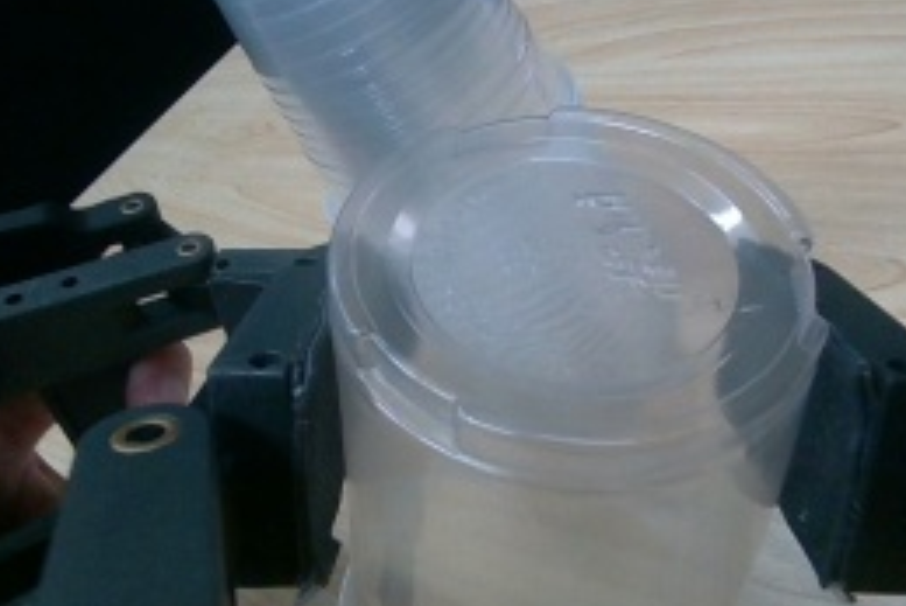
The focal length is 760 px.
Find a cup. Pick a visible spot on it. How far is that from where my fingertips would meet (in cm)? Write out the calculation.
Where the fingertips would meet: at (531, 309), depth ≈ 11.2 cm
Cup: at (578, 327), depth ≈ 8.3 cm
Ahead = object depth − fingertip depth = 8.3 − 11.2 = -2.9 cm
Right of the fingertips ≈ 0.3 cm
Down from the fingertips ≈ 0.0 cm
Distance = √(ahead² + right² + down²) = √((-2.9)² + 0.3² + 0.0²) = 2.9 cm
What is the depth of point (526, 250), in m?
0.090
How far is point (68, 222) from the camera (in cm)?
15.8
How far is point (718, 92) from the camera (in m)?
0.307
